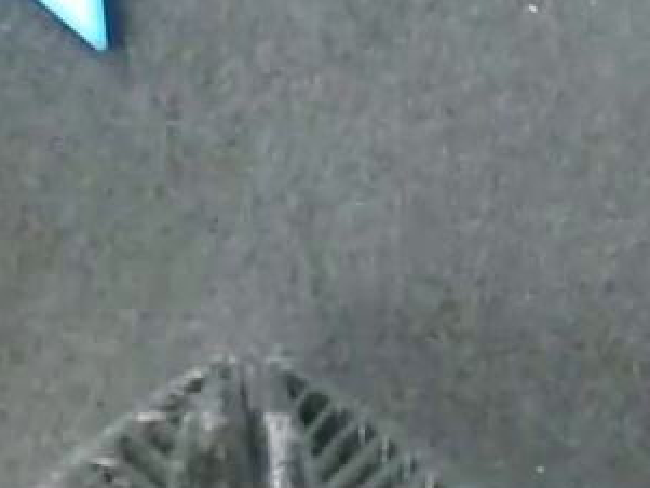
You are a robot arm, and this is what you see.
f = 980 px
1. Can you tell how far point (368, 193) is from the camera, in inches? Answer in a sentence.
The range from the camera to point (368, 193) is 5.7 inches.
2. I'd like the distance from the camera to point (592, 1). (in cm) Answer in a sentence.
Along the camera's viewing axis, point (592, 1) is 14.9 centimeters out.
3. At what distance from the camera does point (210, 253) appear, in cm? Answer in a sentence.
Point (210, 253) is at a depth of 14.3 centimeters.
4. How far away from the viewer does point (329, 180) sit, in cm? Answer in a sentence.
The distance from the camera to point (329, 180) is 14.5 centimeters.
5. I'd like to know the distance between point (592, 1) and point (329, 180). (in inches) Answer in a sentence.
From point (592, 1) to point (329, 180) it is 1.9 inches.
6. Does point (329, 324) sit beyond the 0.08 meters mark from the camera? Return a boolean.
True
